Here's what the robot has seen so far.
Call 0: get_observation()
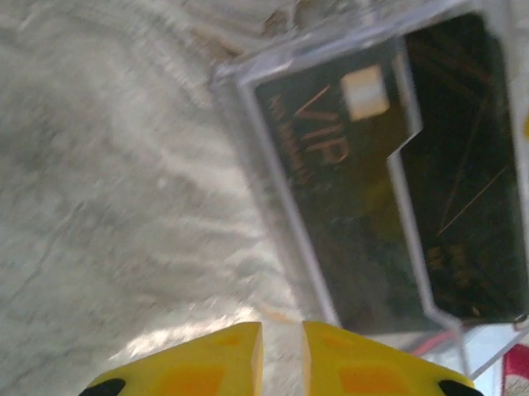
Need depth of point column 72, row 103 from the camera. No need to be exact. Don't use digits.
Nine centimetres.
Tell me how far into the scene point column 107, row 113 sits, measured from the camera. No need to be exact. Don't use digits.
Nine centimetres.
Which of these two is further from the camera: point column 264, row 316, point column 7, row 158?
Point column 264, row 316.
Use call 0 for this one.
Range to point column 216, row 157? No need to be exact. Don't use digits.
Eleven centimetres.
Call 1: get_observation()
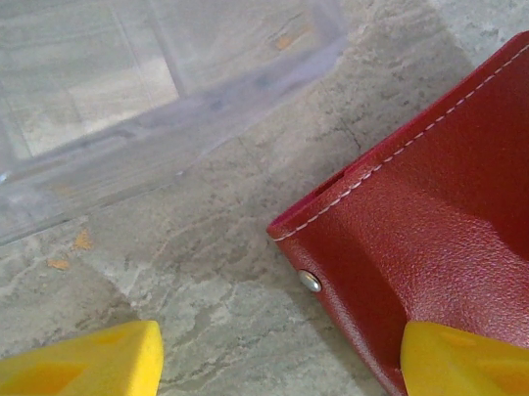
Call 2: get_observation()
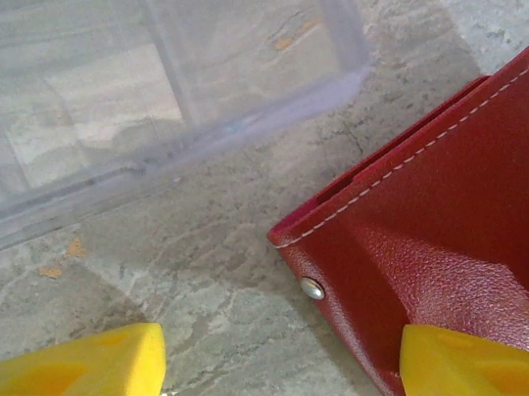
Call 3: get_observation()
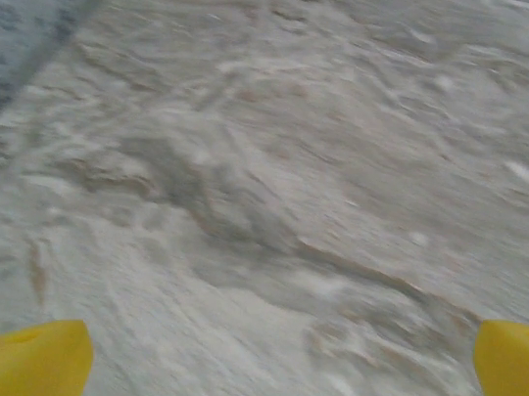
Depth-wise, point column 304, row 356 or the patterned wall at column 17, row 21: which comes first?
Point column 304, row 356.
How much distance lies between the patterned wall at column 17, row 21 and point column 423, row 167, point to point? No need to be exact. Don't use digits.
Forty-one centimetres.
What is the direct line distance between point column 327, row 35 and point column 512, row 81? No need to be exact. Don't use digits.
Eighteen centimetres.
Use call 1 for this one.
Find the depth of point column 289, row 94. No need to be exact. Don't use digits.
Ten centimetres.
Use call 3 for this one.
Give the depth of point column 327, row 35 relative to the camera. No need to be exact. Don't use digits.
Thirty-nine centimetres.
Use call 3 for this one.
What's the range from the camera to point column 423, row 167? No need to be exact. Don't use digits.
Thirty-one centimetres.
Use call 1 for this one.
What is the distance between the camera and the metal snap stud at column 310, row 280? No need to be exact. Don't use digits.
Nine centimetres.
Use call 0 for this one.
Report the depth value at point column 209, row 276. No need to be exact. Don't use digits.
Eleven centimetres.
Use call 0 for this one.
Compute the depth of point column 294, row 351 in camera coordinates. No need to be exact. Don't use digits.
Thirteen centimetres.
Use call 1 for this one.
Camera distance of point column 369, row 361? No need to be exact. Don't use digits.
Nine centimetres.
